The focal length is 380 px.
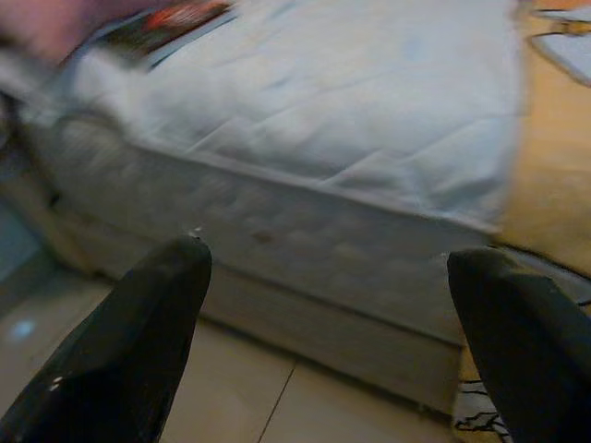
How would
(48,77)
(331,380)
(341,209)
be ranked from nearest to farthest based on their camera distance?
(341,209), (48,77), (331,380)

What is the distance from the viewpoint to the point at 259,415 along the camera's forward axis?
77.1 cm

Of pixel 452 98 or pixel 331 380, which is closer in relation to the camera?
pixel 452 98

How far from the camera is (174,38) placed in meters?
0.583

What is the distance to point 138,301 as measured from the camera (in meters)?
0.066

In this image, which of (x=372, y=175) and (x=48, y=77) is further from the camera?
(x=48, y=77)

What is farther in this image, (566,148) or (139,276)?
(566,148)

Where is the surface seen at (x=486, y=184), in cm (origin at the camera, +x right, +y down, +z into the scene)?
(18.3, -3.9, 36.3)

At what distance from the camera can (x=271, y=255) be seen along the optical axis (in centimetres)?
55.5

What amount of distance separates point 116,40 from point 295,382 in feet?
2.376

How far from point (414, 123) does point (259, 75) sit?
0.705ft

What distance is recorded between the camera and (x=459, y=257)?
0.311 ft

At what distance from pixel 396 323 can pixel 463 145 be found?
0.275 meters

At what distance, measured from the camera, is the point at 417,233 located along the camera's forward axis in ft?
1.348

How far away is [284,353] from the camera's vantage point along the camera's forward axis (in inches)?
33.12

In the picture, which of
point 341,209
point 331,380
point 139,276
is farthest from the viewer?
point 331,380

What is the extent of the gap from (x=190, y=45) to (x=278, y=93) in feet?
0.682

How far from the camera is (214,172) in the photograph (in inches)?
19.33

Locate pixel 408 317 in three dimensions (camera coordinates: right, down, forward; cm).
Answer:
(15.2, 12.7, 51.3)

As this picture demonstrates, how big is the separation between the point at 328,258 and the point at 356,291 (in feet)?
0.218

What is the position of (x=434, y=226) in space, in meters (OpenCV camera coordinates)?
(0.145, 0.003, 0.396)

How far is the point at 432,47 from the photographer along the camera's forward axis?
472 mm

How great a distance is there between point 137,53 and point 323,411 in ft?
2.409
